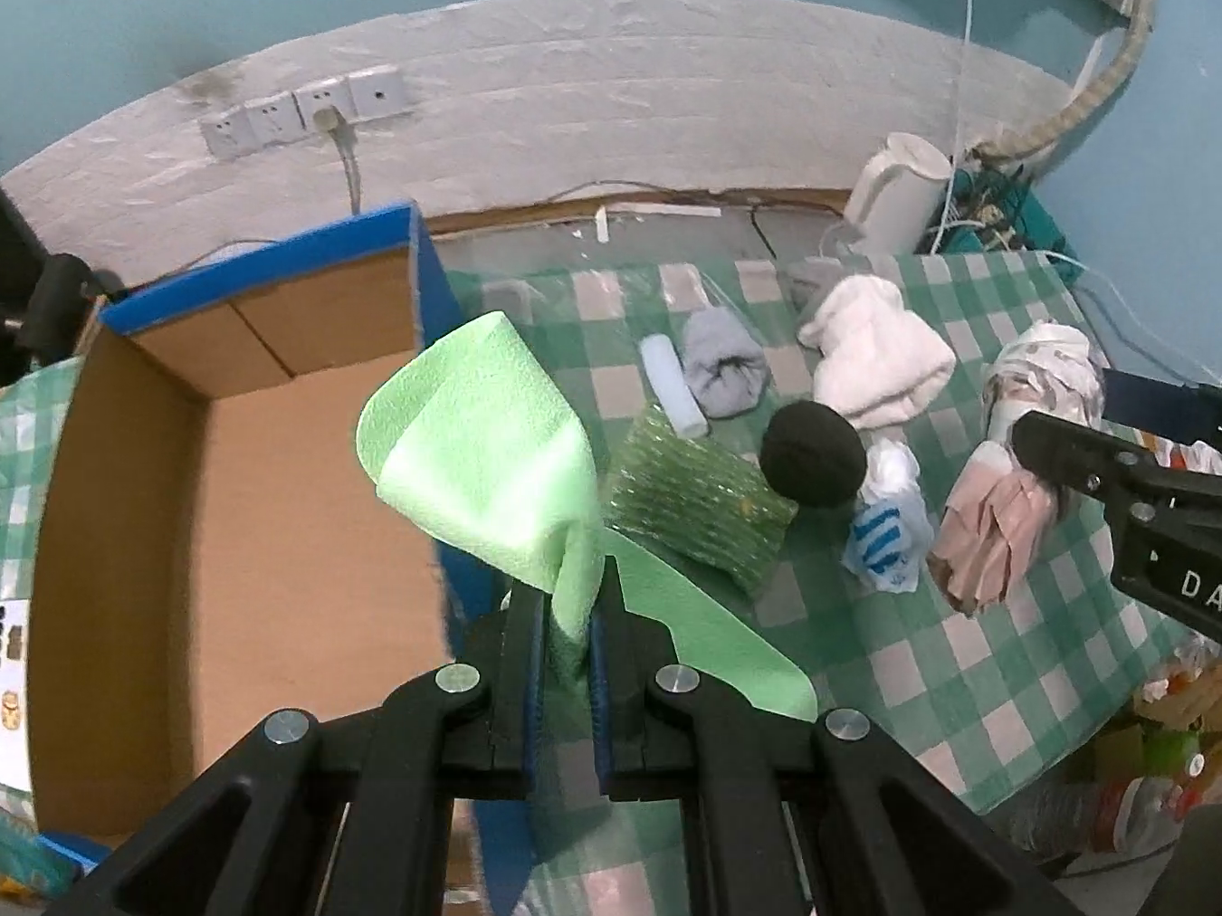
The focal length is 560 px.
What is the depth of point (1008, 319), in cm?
36.2
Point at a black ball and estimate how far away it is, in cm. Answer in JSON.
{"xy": [813, 454], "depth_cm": 27.9}
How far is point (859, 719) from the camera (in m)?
0.063
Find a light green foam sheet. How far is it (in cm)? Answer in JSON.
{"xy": [491, 450], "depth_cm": 10.3}
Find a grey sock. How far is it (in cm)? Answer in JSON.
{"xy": [721, 365], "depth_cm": 31.5}
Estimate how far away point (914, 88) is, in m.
0.683
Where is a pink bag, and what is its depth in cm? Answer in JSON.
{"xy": [992, 531], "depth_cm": 12.1}
